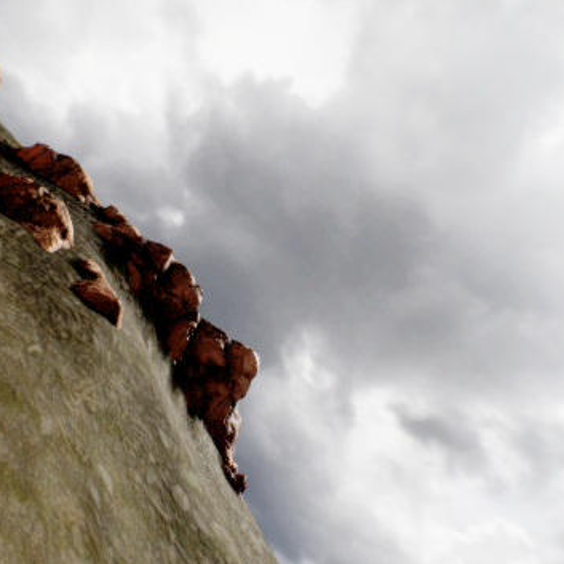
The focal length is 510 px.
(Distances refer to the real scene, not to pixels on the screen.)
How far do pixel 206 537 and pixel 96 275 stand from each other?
1464 centimetres

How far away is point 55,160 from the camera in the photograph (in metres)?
39.9

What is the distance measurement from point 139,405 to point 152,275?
1373cm

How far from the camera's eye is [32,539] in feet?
35.7

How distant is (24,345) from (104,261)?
16.3 metres

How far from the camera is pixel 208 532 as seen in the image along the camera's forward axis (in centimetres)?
2197

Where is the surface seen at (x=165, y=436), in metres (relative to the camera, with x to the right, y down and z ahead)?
(-5.94, 7.68, 24.57)

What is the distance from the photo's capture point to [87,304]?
2418cm

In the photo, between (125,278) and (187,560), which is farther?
(125,278)

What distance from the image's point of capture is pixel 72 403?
17.8 metres

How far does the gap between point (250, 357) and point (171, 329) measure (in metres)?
11.0

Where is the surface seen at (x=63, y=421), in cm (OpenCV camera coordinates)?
(-746, 469, 1626)

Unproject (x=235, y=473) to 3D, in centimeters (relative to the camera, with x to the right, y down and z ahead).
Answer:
(-426, 1616, 4263)

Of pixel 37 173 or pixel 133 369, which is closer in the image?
pixel 133 369

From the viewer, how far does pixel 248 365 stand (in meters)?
45.4

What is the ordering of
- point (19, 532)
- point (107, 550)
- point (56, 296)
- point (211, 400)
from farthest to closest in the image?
point (211, 400)
point (56, 296)
point (107, 550)
point (19, 532)

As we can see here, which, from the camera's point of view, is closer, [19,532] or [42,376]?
[19,532]

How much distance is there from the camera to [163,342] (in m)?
35.8

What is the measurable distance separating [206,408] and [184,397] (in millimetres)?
6051

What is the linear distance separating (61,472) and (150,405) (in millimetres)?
11013

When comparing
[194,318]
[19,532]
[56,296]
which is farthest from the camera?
[194,318]

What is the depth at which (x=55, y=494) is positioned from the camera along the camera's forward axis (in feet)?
43.0

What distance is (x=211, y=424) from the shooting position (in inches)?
1729
